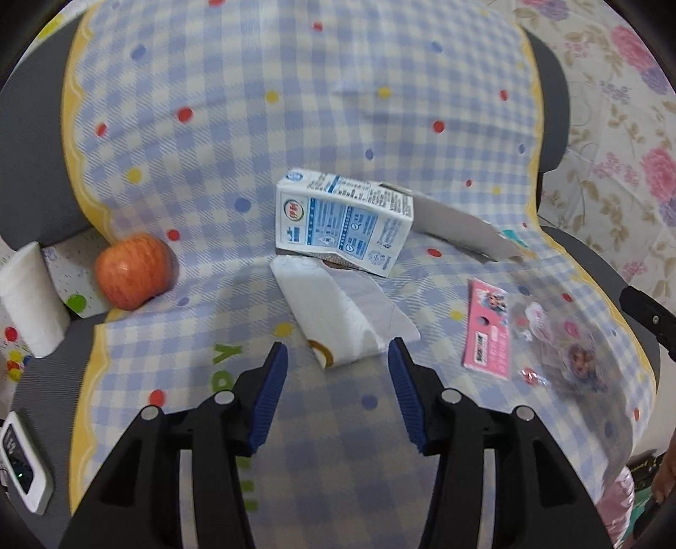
When the blue checked cloth at (x=338, y=444) and the apple at (x=133, y=273) are compared by distance to the camera, the closer is the blue checked cloth.
The pink card at (x=486, y=330) and the flat white wrapper at (x=334, y=313) sit about 112 millimetres from each other.
The vector from the apple at (x=133, y=273) to the blue checked cloth at (x=338, y=444) has a length of 205 millimetres.
The z-distance from the camera to the pink card at (x=486, y=330) is 167 millimetres.
The flat white wrapper at (x=334, y=313) has a depth from the camera of 175 millimetres.
The depth of pixel (x=337, y=234) is 208 millimetres.
Measured from the camera, the farther of pixel (x=505, y=444) and pixel (x=478, y=129) is pixel (x=478, y=129).
